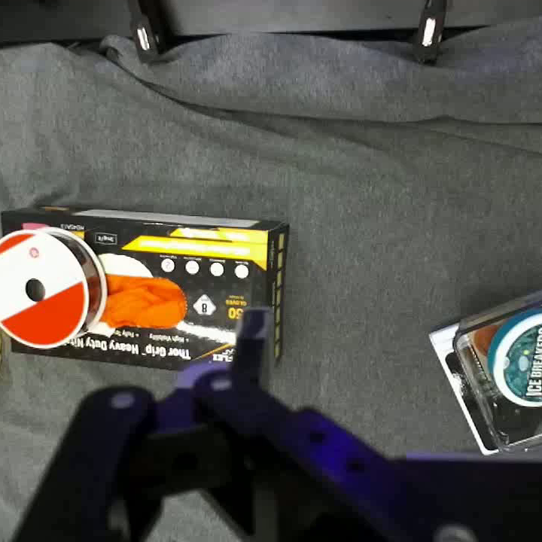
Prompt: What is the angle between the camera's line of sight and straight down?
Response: about 20°

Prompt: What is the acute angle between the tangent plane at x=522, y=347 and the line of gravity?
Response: about 73°

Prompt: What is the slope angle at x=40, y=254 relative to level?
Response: about 3°

